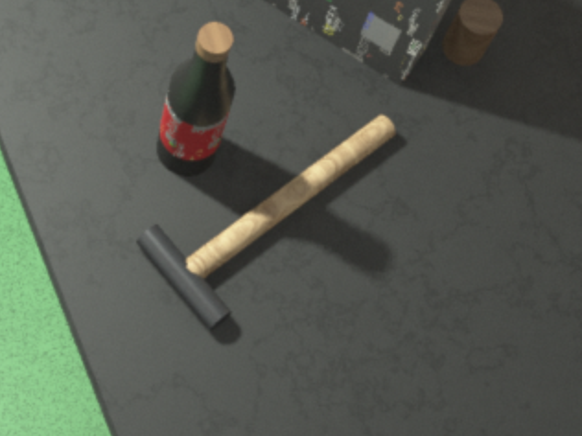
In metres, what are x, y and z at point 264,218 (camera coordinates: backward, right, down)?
(-1.495, -0.026, 0.000)

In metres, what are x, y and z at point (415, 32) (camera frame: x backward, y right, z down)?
(-1.509, 0.120, -0.180)

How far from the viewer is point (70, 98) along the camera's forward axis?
1.54 metres

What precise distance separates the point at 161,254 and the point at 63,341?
899 mm

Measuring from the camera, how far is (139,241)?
1.47m

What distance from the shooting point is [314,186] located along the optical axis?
1519 mm

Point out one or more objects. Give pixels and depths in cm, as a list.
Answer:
- bottle (197, 105): 139.0 cm
- hammer (253, 225): 149.0 cm
- cylinder (472, 30): 156.4 cm

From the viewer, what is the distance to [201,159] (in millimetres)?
1492

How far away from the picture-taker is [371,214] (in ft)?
5.07

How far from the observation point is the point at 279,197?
1506 mm

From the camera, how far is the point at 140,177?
1.52 meters

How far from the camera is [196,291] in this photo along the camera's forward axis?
4.773 ft
